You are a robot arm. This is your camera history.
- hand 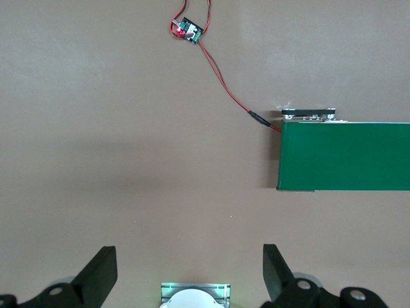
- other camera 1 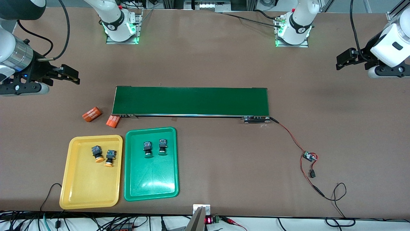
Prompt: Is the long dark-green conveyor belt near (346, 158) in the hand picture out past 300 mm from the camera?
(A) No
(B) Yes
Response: (B) Yes

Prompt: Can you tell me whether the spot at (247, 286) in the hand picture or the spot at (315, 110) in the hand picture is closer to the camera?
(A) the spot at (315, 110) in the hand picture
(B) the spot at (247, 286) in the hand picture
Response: (A) the spot at (315, 110) in the hand picture

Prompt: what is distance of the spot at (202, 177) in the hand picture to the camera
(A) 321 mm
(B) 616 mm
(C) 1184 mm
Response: (B) 616 mm

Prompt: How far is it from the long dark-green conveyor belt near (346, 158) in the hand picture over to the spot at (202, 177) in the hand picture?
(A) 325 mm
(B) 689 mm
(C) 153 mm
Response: (A) 325 mm

